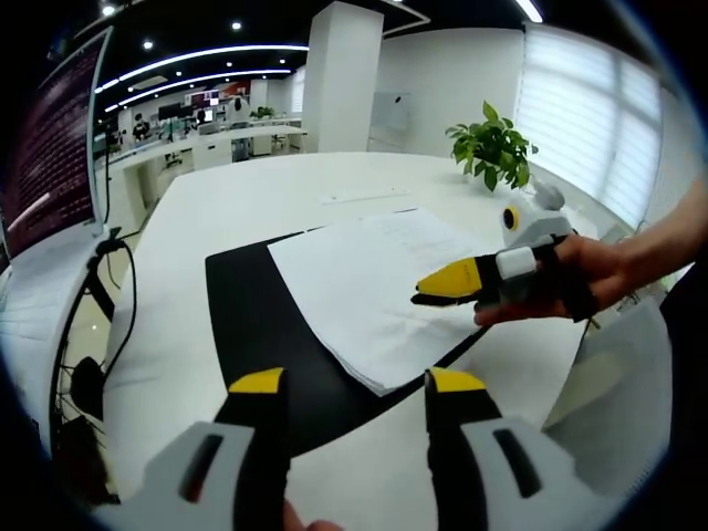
Input: Okay, the spot at <410, 424> versus the spot at <534, 135>: which one's closer to the camera?
Output: The spot at <410, 424>.
Input: Which object lies further away from the lens, the spot at <450, 166> or the spot at <239, 352>?
Output: The spot at <450, 166>.
Input: Tell me which of the spot at <489, 148> and the spot at <466, 124> is more distant from the lens.
Output: The spot at <466, 124>.
Input: At what distance from the camera does the spot at <231, 87> appear? (Unit: cm)
Output: ~486.7 centimeters.
Input: Please estimate how far the spot at <239, 352> lies from the spot at <450, 166>. (Unit: cm)
Output: ~136.1 centimeters.
